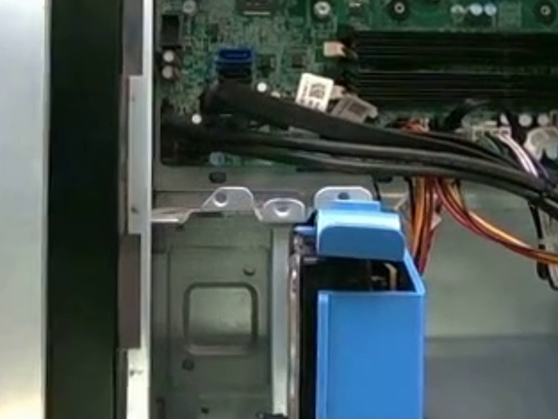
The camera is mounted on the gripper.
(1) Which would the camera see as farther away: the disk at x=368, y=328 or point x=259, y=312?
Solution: Point x=259, y=312
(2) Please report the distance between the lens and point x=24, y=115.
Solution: 364 mm
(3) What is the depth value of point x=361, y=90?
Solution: 341 mm
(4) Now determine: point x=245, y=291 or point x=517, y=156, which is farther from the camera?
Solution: Point x=245, y=291
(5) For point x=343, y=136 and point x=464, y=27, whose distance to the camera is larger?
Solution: Point x=464, y=27
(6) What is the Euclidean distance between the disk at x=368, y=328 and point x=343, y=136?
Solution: 157 mm
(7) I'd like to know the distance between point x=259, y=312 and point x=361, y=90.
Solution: 123 mm
